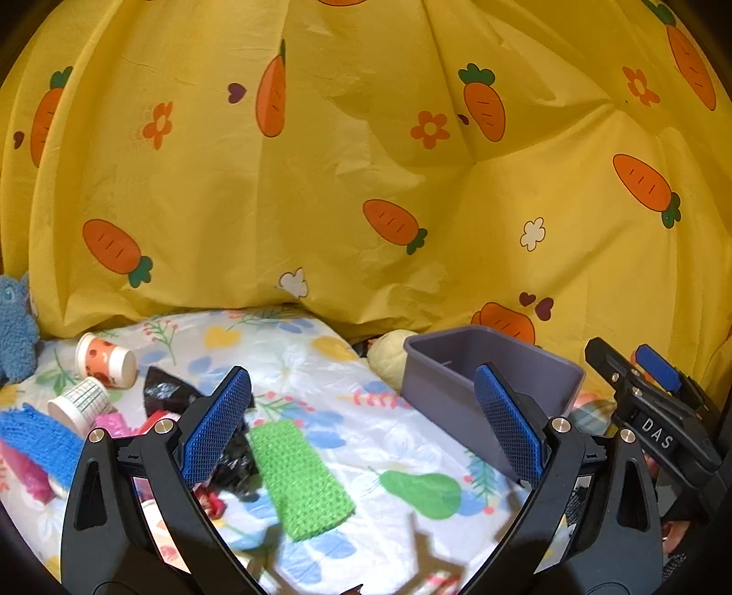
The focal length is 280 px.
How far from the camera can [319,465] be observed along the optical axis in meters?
0.215

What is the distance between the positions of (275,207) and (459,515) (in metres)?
0.447

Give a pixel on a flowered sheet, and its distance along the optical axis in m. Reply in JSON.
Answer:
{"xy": [389, 439], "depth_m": 0.282}

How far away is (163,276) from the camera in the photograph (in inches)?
15.88

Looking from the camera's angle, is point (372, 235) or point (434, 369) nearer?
point (434, 369)

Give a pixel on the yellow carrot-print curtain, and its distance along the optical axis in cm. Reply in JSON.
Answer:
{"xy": [366, 160], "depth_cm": 51.2}

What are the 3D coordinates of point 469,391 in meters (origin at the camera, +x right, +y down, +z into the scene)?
(0.115, 0.107, 0.270)

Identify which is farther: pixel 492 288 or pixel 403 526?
pixel 492 288

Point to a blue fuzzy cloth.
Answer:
(39, 441)

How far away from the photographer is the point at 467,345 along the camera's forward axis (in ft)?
1.575

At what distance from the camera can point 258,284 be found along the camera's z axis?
1.439 feet

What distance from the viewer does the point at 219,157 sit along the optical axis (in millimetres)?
322

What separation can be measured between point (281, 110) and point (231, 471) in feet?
1.460

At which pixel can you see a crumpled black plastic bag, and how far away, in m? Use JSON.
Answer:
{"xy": [169, 393], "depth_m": 0.204}

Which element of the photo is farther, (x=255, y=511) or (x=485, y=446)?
(x=485, y=446)

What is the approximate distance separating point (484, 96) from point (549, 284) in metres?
0.385

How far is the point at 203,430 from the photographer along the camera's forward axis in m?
0.068

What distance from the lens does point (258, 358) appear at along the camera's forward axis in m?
0.376

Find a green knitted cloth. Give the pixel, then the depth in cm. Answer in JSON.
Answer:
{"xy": [300, 480], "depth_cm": 19.4}

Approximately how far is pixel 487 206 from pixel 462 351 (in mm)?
328

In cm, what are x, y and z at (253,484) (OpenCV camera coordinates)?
(-10.2, 18.0, 19.9)

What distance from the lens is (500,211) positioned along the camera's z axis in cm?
53.7

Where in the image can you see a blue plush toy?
(16,330)
